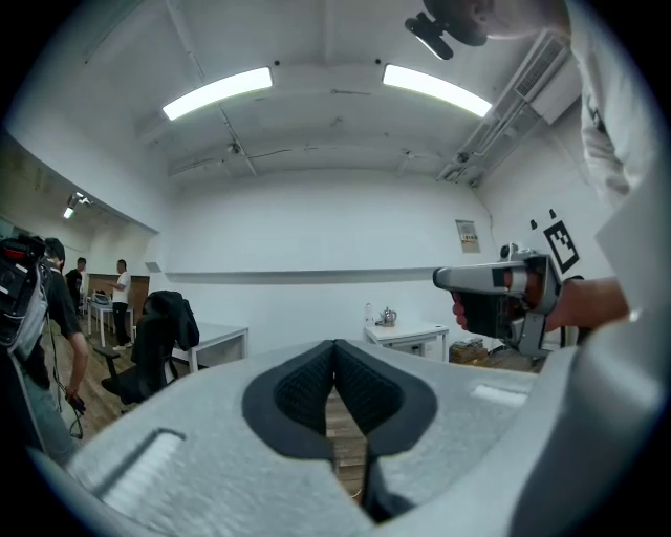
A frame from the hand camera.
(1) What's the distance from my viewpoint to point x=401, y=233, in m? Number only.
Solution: 2.10
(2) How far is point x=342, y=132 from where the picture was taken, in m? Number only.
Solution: 1.82
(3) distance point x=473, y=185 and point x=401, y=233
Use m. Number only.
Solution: 2.14
